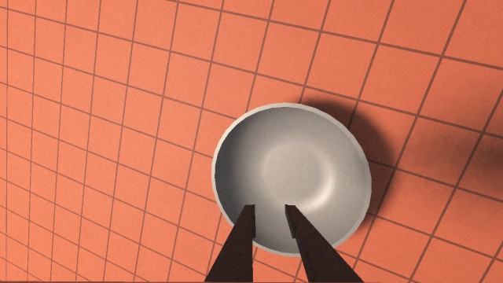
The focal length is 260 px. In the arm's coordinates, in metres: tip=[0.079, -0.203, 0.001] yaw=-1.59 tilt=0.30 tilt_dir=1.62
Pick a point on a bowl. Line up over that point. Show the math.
Bowl: at (291, 173)
Going straight down, the gripper lands at: (295, 161)
Error right in the image ≈ -0.003 m
Error up in the image ≈ -0.010 m
Image right, in the arm's axes = (cos(yaw), sin(yaw)) = (cos(-1.59), sin(-1.59)) = (-0.019, -1.000)
Image up, in the arm's axes = (-sin(yaw), cos(yaw)) = (1.000, -0.019)
Move = error right × image right + error up × image up = -0.003 × (-0.019, -1.000) + (-0.010) × (1.000, -0.019) = (-0.010, 0.003) m
Target = tip + move = (0.079, -0.203) + (-0.010, 0.003) = (0.069, -0.200) m
Length of the move = √((-0.010)² + 0.003²) = 0.010 m
Lined up before moving (within 0.02 m)? 0.010 < 0.02, so yes
